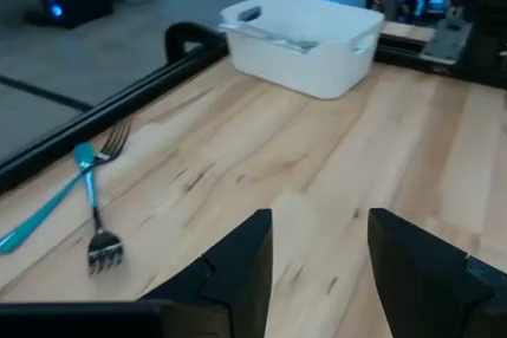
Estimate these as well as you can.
To line the gripper up with the teal handle at (13, 239), it needs to move 236mm left.
To be level with the teal handle at (13, 239), the gripper must still advance 175mm.
